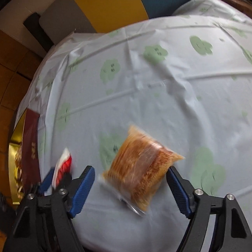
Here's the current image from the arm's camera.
Range to the spot at pixel x=179, y=143? (in centimeters) Number only.
13.0
At what distance from the camera does the orange cracker bag @ x=140, y=166 appear? (in centimeters) Number only.
11.1
Along the viewing direction, how far away is the spot at pixel x=140, y=166? (in centimeters) Number only.
11.1
What distance separates the spot at pixel x=135, y=166 from the camera? (in centimeters) Number only.
11.3
Please report the distance between the lens and the spot at pixel x=214, y=136. (in centimeters) Number only.
11.4
Looking at this photo, is the spot at pixel x=180, y=154 or the spot at pixel x=100, y=188 farther from where the picture was taken?
spot at pixel x=100, y=188
Work out how far the spot at pixel x=119, y=82 is from the camera's viewpoint. (in centimeters) Number only.
19.5
what is distance between the orange cracker bag @ x=140, y=166 and the spot at pixel x=119, y=82
(in centimeters) Number only.
14.4
